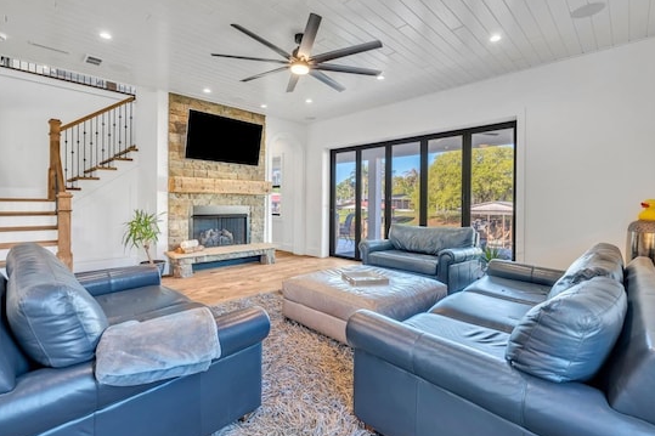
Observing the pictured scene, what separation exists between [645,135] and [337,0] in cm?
352

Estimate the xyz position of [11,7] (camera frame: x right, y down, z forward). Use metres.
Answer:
(-2.80, -1.87, 2.81)

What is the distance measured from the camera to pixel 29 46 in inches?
138

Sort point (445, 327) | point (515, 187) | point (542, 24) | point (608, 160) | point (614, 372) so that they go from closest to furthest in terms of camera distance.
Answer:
point (614, 372), point (445, 327), point (542, 24), point (608, 160), point (515, 187)

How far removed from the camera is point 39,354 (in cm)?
124

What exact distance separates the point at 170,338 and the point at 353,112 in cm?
571

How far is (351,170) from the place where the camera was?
266 inches

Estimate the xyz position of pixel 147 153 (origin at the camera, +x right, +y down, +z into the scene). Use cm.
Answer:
(-291, -105, 528)

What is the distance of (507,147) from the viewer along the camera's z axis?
15.7 feet

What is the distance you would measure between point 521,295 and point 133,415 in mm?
2658

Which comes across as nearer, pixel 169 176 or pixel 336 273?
pixel 336 273

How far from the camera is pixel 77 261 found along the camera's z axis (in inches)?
198

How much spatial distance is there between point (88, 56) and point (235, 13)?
2185 millimetres

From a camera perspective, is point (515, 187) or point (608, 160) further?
point (515, 187)

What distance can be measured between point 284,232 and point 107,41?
510 centimetres

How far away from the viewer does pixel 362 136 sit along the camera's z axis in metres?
6.30

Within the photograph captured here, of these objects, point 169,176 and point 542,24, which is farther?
point 169,176

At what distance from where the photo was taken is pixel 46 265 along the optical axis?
158cm

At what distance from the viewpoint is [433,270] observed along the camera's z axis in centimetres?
392

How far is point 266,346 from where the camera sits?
2.68m

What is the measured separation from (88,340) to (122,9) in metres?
2.98

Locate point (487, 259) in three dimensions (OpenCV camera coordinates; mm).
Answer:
(2224, 566, 4769)

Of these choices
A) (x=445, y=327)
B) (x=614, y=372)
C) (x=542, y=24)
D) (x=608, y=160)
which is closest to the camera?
(x=614, y=372)
